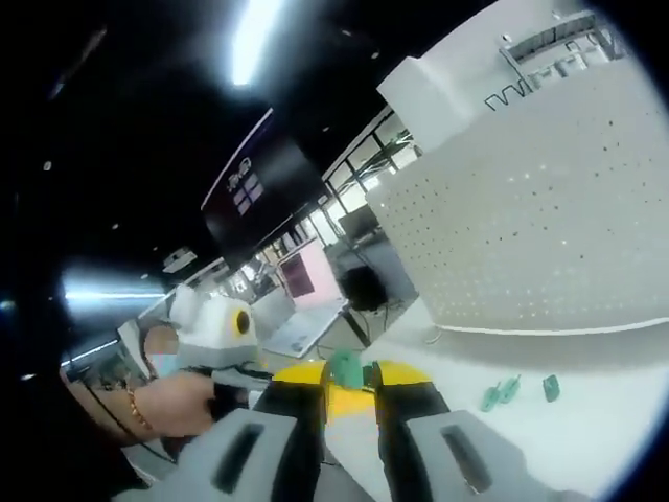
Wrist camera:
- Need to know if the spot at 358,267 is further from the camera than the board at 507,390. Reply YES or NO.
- YES.
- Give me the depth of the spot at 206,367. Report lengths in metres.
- 0.137 m.
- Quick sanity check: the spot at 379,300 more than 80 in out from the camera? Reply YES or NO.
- YES.
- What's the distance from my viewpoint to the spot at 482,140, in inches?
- 8.8 in.
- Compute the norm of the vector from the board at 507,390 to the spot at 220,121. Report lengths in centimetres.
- 290.1 cm.
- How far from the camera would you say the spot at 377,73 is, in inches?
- 85.0 in.
